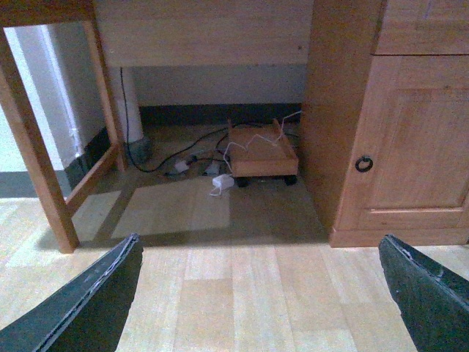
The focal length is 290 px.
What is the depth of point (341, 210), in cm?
78.0
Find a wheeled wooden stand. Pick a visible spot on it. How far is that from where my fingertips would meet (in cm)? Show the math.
Where the fingertips would meet: pixel (257, 245), depth ~ 10.0 cm
Wheeled wooden stand: pixel (275, 164), depth ~ 112.6 cm
Ahead = object depth - fingertip depth = 112.6 - 10.0 = 102.6 cm
Right of the fingertips ~ 15.1 cm
Down from the fingertips ~ -8.0 cm
Distance = sqrt(ahead**2 + right**2 + down**2) = sqrt(102.6**2 + 15.1**2 + (-8.0)**2) = 104.0 cm
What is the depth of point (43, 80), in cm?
92.3
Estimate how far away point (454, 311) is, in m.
0.070
